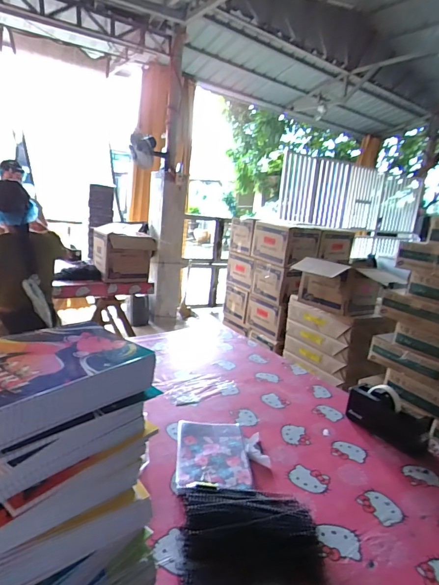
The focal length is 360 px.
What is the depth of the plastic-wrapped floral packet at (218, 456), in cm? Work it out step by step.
Opposite edges: (174, 473), (252, 473)
True span ≈ 17.2 cm
Span in the image = 252 - 174 = 78 px
Distance = focal length × true span / span in the image = 360 × 17.2 / 78 = 79.4 cm
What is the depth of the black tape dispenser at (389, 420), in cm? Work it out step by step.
Opposite edges: (349, 390), (429, 440)
True span ≈ 24.9 cm
Span in the image = √((429 - 349)² + (440 - 390)²) = 94 px
Distance = focal length × true span / span in the image = 360 × 24.9 / 94 = 95.4 cm
